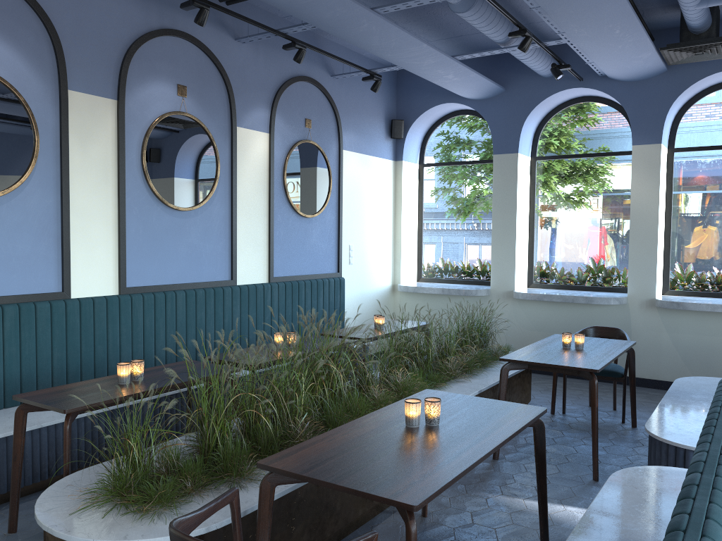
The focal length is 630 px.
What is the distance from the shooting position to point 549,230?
26.1ft

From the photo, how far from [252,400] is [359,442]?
0.77 meters

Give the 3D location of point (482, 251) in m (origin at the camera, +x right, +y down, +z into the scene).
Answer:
(1.64, -0.25, 8.45)

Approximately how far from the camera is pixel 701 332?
6622 mm

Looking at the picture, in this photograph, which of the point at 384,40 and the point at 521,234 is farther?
the point at 521,234

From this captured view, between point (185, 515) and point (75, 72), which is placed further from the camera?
point (75, 72)

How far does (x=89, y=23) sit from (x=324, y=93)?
2.93 meters

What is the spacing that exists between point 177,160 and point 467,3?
9.16 ft

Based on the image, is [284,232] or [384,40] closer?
[384,40]

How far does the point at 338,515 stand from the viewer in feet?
10.8

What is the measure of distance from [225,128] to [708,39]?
14.9 ft

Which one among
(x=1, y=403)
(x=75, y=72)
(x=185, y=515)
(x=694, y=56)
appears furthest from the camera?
(x=694, y=56)

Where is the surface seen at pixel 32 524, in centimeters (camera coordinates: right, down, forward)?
(-184, 142, 350)

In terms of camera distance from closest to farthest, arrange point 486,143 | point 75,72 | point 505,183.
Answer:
point 75,72, point 505,183, point 486,143

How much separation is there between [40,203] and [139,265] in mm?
943

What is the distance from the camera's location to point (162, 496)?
8.68 feet

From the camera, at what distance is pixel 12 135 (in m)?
4.22

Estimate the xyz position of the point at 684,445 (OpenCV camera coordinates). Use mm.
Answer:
(1865, 1011, 3607)

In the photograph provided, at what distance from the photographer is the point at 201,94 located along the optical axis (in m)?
5.62

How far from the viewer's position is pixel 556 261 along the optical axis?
7918mm

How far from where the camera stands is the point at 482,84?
23.8 ft

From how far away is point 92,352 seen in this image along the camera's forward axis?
186 inches

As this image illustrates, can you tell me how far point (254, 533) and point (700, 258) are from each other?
6.21 meters
